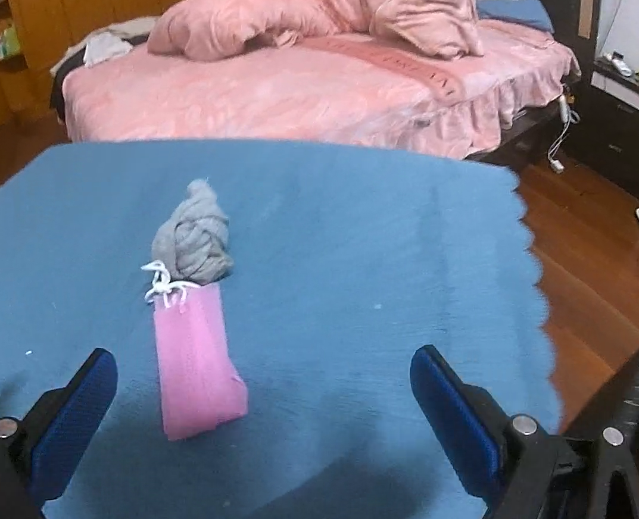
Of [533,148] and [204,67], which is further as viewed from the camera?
[533,148]

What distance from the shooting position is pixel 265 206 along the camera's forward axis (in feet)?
0.917

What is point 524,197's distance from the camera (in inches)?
44.63

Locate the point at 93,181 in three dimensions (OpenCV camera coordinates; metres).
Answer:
(-0.234, -0.082, 0.324)

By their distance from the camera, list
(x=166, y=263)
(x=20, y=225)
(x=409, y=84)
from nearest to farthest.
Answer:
1. (x=166, y=263)
2. (x=20, y=225)
3. (x=409, y=84)

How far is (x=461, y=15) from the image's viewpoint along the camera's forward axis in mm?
779

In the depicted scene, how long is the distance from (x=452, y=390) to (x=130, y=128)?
0.603 meters

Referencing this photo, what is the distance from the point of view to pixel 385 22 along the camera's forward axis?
784mm

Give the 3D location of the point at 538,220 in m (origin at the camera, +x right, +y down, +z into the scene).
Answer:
(0.732, -0.118, 1.051)

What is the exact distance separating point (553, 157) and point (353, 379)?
1.615 metres

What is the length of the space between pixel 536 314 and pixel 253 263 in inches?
7.67

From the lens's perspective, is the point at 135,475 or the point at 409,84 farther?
the point at 409,84

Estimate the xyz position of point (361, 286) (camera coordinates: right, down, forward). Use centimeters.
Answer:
(2.6, 1.6, 22.2)

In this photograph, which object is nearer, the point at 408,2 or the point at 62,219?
the point at 62,219

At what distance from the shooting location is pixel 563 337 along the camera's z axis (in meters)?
0.753

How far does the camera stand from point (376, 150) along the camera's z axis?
1.096 feet

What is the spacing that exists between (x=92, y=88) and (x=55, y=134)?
1570mm

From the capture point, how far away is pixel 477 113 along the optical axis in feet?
2.626

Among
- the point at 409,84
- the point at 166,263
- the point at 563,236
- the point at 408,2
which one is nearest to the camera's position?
the point at 166,263

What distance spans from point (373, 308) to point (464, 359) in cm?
6.1

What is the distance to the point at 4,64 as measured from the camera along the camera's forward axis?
1.740 metres

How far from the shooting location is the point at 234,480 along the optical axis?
0.140 m

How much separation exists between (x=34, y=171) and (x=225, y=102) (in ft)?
1.113
